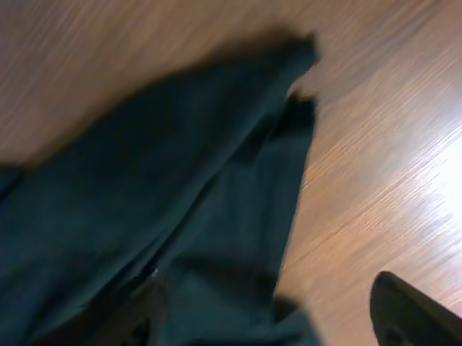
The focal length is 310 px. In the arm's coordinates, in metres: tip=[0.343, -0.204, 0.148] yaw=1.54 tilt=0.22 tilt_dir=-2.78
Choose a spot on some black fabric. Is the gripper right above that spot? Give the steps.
Black fabric: at (154, 211)
Where the gripper would land: (284, 172)
Error right in the picture ≈ -0.110 m
Error up in the picture ≈ -0.038 m
Picture right, in the arm's axes = (cos(yaw), sin(yaw)) = (cos(1.54), sin(1.54)) = (0.031, 1.000)
Picture up, in the arm's axes = (-sin(yaw), cos(yaw)) = (-1.000, 0.031)
Move = error right · picture right + error up · picture up = -0.110 · (0.031, 1.000) + (-0.038) · (-1.000, 0.031) = (0.035, -0.111) m
New position = tip + move = (0.343, -0.204) + (0.035, -0.111) = (0.378, -0.315) m
Distance to move = √(0.035² + (-0.111)²) = 0.116 m
Lined up (within 0.02 m)? 0.116 ≥ 0.02, so no
